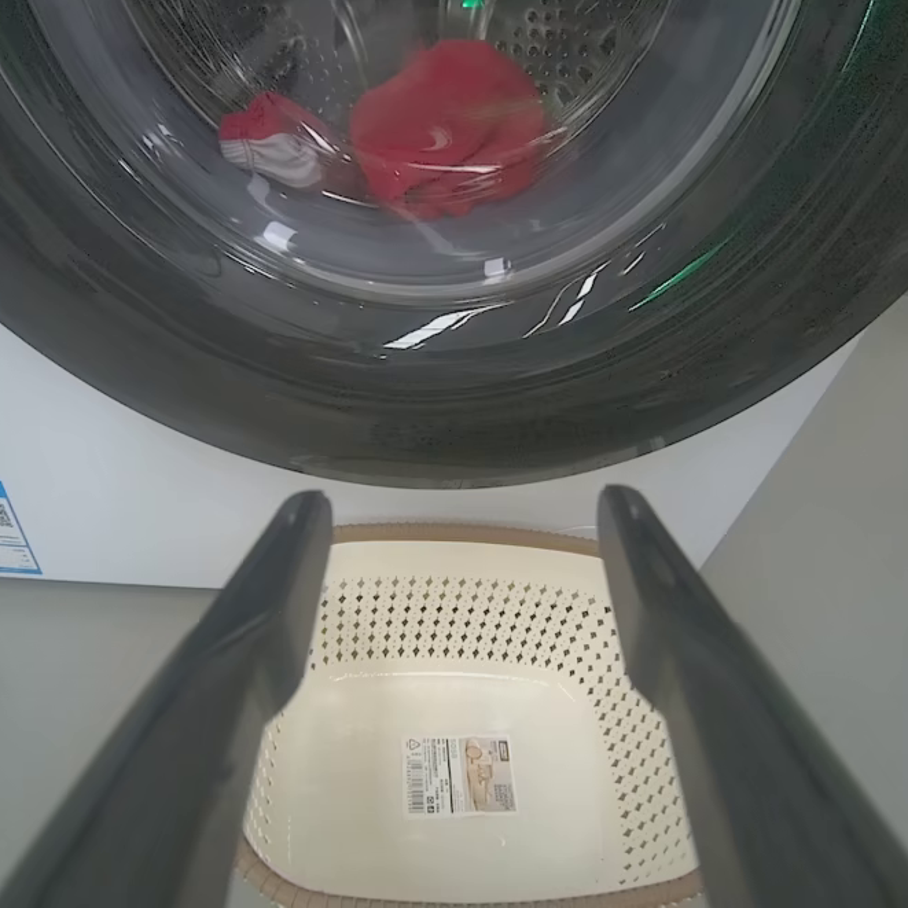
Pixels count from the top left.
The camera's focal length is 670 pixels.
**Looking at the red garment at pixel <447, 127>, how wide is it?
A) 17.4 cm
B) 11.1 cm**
B

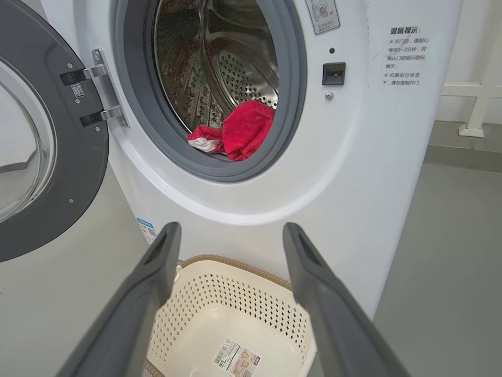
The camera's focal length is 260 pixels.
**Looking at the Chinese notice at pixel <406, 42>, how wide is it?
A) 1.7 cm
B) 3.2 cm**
B

